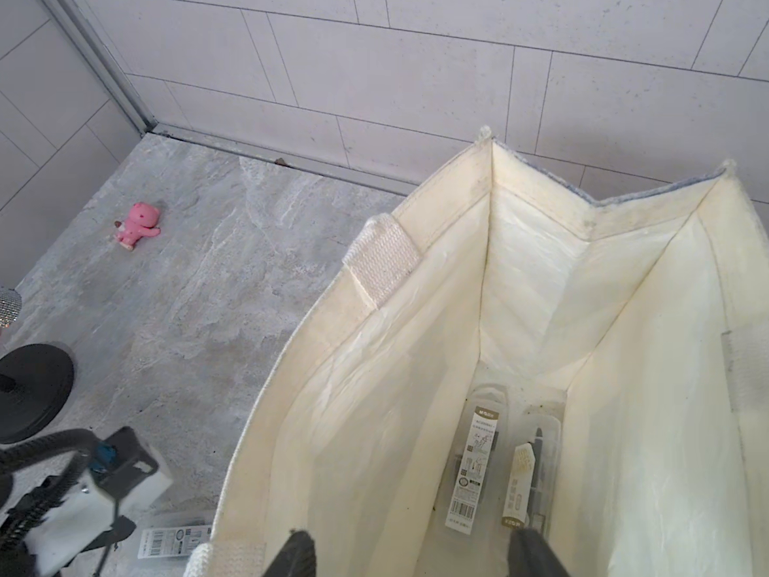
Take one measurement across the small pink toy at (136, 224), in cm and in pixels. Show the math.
True size ≈ 6.9 cm
Endpoints: (115, 237), (158, 212)
Apparent size = sqrt((158 - 115)^2 + (237 - 212)^2) = 50 px
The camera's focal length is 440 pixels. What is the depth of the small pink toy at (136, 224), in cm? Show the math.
Depth = focal length * true size / apparent size = 440 * 6.9 / 50 = 60.7 cm
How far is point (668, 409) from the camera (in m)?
0.240
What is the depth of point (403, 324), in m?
0.265
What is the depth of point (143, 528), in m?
0.452
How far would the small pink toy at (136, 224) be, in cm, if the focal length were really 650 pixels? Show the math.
Depth = focal length * true size / apparent size = 650 * 6.9 / 50 = 89.7 cm
